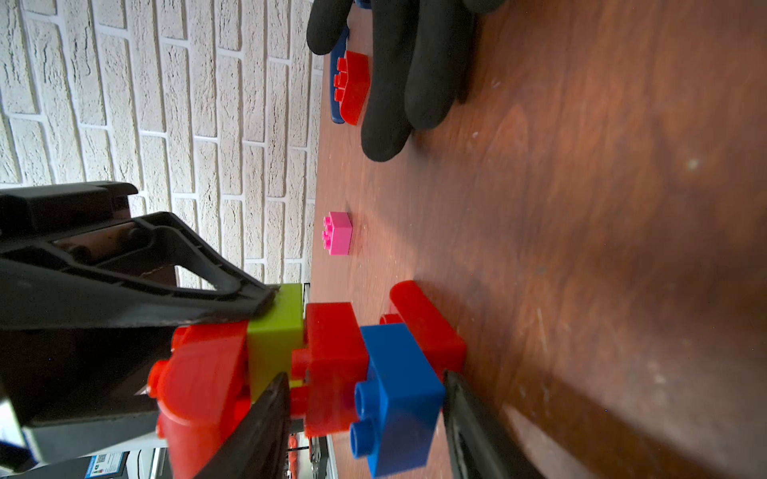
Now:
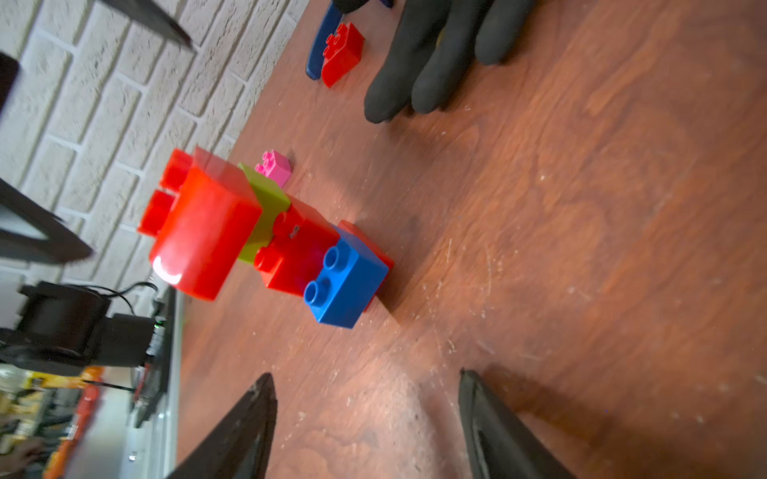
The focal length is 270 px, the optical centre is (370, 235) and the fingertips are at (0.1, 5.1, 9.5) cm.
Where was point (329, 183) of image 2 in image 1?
[381, 232]
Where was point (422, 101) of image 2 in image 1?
[421, 118]
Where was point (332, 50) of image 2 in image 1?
[341, 91]
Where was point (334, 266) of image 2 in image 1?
[364, 414]
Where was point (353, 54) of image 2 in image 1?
[362, 80]
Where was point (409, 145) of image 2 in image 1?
[441, 166]
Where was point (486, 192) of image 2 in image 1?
[573, 218]
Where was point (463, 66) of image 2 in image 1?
[467, 30]
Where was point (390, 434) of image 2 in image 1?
out of view
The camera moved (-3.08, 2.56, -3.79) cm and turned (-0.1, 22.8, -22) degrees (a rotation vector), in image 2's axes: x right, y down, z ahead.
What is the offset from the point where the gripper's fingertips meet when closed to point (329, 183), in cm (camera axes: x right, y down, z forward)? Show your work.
Same point in image 1: (381, 232)
Lens distortion: small
With the camera's turn undone = (381, 232) rotated by (0.1, -22.8, 22) degrees = (273, 214)
Shift in x = 273 - 329 = -56 px
Pixels from centre = 273 - 370 = -97 px
Depth = (focal length · move right - pixels from centre · move ahead) / shift = (270 · (-3.08) - (-97) · (-3.79)) / (-56) = (-831.6 - 367.63) / (-56) = -1199.23 / (-56) = 21.4 cm
Right of the camera ≈ -3.2 cm
Down from the camera ≈ -3.9 cm
From the fingertips = (right, down, depth) - fingertips = (-3.2, -3.9, 21.4) - (0.1, 5.1, 9.5) = (-3.3, -9.0, 11.9) cm
Would the fingertips close on that exact spot? no
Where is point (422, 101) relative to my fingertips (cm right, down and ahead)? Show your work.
Same point in image 1: (421, 118)
Lens distortion: small
With the camera's turn undone = (421, 118) rotated by (0.1, -22.8, 22) degrees = (355, 127)
Shift in x = 355 - 422 = -67 px
Pixels from centre = 355 - 370 = -15 px
Depth = (focal length · move right - pixels from centre · move ahead) / shift = (270 · (-3.08) - (-15) · (-3.79)) / (-67) = (-831.6 - 56.85) / (-67) = -888.45 / (-67) = 13.3 cm
Right of the camera ≈ 2.6 cm
Down from the camera ≈ -6.1 cm
From the fingertips = (right, down, depth) - fingertips = (2.6, -6.1, 13.3) - (0.1, 5.1, 9.5) = (2.5, -11.2, 3.8) cm
Would the fingertips close on that exact spot? no
